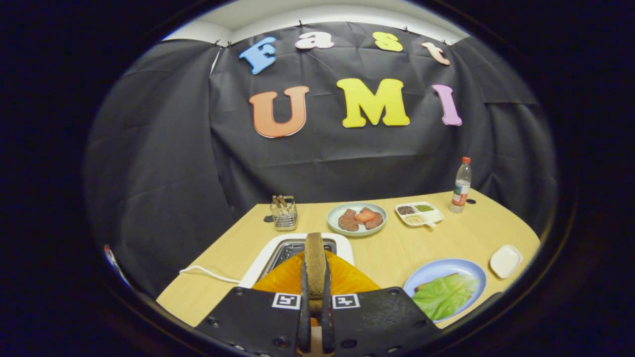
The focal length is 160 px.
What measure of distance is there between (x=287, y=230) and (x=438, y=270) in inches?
18.33

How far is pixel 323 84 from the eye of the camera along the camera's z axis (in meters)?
0.674

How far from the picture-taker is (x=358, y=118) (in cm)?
71.6

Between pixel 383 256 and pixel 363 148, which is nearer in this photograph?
pixel 383 256

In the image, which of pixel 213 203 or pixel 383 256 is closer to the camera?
pixel 383 256

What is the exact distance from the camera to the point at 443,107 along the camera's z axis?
627 millimetres

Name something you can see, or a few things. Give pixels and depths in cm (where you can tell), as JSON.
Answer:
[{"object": "divided dish", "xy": [419, 213], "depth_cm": 48.1}, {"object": "bottle", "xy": [461, 185]}, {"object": "small white dish", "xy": [505, 260]}, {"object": "wire basket", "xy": [284, 213]}]

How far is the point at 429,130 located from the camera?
0.686m

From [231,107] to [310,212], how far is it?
0.748 meters

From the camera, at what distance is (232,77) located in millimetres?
622

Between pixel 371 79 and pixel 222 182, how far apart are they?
3.365 feet

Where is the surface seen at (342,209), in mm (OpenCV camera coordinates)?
(75, 123, 599)

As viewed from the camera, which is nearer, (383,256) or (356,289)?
(356,289)

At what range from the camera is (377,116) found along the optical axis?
70.6cm

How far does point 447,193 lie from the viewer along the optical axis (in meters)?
0.628

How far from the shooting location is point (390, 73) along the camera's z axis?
0.618 meters

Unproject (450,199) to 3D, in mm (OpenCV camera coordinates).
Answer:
(603, 96, 567)

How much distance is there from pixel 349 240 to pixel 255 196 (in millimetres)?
606
